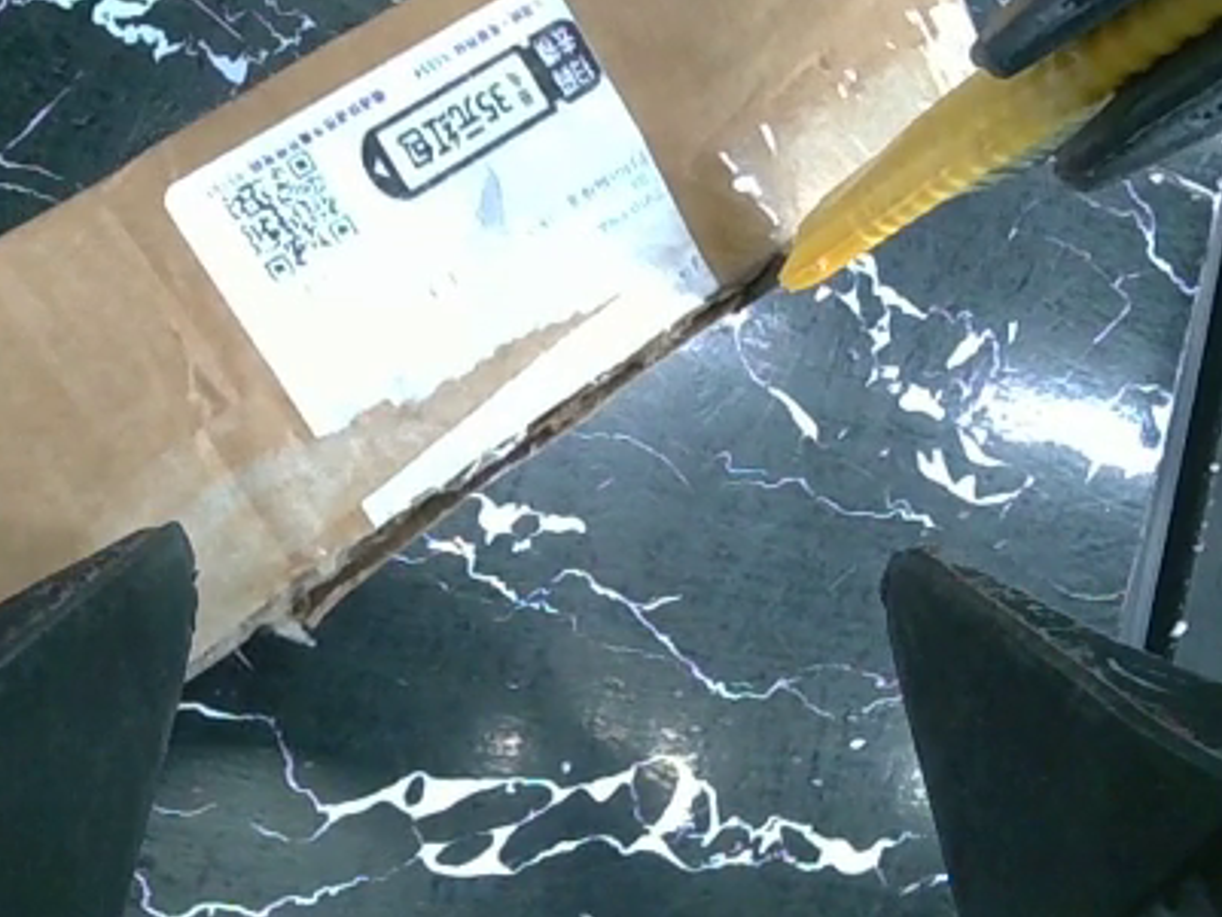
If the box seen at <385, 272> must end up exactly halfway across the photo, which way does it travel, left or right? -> right
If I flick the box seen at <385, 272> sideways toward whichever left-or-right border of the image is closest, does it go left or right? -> left
